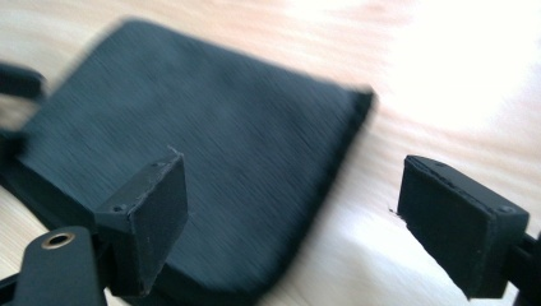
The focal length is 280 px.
What's the 3D distance point 204,162 to point 161,17? Answer in a sentence.
Answer: The vector from point 204,162 to point 161,17 has a length of 177 mm.
Between point 482,92 and point 146,223, which is at greater depth? Answer in a sentence.
Answer: Of point 482,92 and point 146,223, the more distant from the viewpoint is point 482,92.
Depth reading at point 82,174? Tell me briefly.
Answer: The image puts point 82,174 at a depth of 163 mm.
Depth to point 87,100, please. Tell me briefly.
Answer: The depth of point 87,100 is 188 mm.
which one closer to camera, point 299,143 or point 161,17? Answer in a sentence.
Answer: Checking point 299,143 against point 161,17, the one with less depth is point 299,143.
Could you estimate how far point 204,162 is from the camera? Tell me briefly.
Answer: The distance between the lens and point 204,162 is 163 mm.
